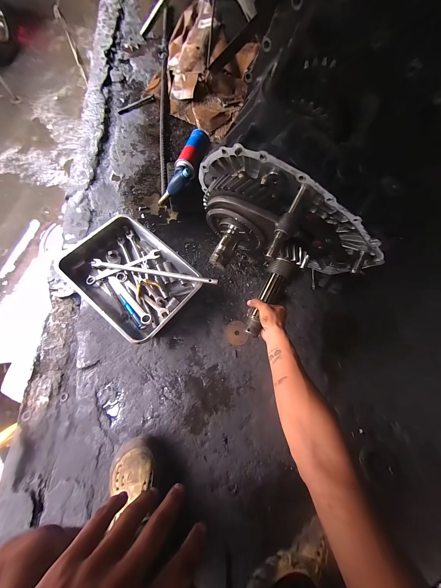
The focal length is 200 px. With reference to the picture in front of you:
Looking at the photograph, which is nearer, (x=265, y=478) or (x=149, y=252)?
(x=265, y=478)

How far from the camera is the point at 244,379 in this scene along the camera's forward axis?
1.992 feet

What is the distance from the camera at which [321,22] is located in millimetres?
380

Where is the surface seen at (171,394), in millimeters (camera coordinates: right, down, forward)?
(-141, 293, 583)

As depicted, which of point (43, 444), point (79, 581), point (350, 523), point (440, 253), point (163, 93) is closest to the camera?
point (79, 581)

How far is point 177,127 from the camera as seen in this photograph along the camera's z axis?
87.2 centimetres

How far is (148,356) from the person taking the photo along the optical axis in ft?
2.010

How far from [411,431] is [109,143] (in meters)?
1.472

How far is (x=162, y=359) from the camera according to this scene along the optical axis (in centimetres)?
61.3

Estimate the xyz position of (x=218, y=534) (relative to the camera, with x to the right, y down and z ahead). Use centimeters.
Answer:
(-0.4, 56.4, 46.9)

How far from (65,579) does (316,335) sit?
2.232ft

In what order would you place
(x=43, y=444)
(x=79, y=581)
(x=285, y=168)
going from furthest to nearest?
(x=43, y=444), (x=285, y=168), (x=79, y=581)

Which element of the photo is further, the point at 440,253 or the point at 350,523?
the point at 440,253

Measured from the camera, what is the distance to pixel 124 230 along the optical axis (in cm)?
70.0

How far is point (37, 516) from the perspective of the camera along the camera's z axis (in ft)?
1.498

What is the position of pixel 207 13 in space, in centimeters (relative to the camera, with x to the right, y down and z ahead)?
(-5.9, -129.3, 92.1)

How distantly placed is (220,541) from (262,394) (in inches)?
12.96

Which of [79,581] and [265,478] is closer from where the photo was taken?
[79,581]

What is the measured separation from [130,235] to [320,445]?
756 millimetres

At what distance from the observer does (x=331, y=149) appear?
1.305ft

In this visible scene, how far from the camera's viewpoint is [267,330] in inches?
18.76

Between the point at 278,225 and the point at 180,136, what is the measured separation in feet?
2.515

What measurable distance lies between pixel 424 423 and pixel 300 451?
2.128ft
